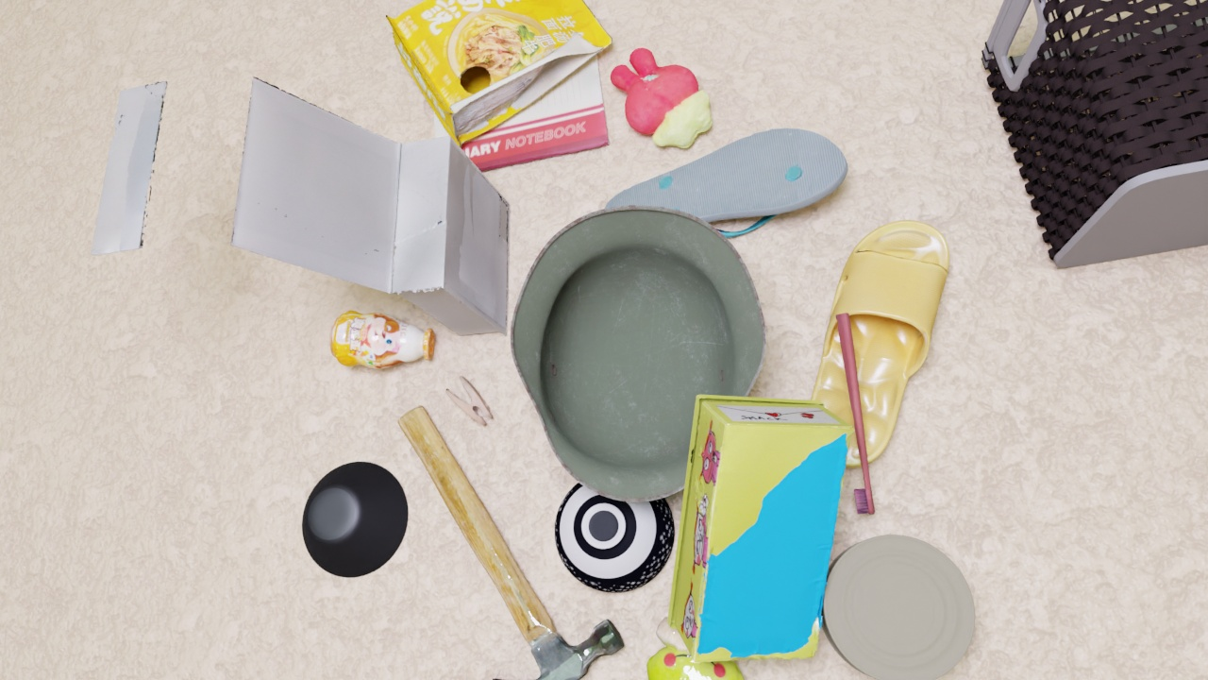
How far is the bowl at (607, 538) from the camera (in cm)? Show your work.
Endpoints: (555, 538), (675, 538)
True span ≈ 11.7 cm
Apparent span = 675 − 555 = 120 px
Focal length ≈ 870 px
Depth = focal length × true span / apparent span = 870 × 11.7 / 120 = 84.8 cm
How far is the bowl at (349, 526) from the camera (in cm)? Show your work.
Endpoints: (354, 462), (354, 577)
True span ≈ 12.2 cm
Apparent span = 577 − 462 = 115 px
Depth = focal length × true span / apparent span = 870 × 12.2 / 115 = 92.3 cm
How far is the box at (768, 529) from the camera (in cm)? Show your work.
Endpoints: (769, 398), (736, 660)
True span ≈ 22.9 cm
Apparent span = √((769 − 736)² + (660 − 398)²) = 264 px
Depth = focal length × true span / apparent span = 870 × 22.9 / 264 = 75.5 cm
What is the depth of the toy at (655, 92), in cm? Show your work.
Endpoints: (616, 66), (690, 147)
True span ≈ 12.5 cm
Apparent span = √((690 − 616)² + (147 − 66)²) = 110 px
Depth = focal length × true span / apparent span = 870 × 12.5 / 110 = 98.9 cm
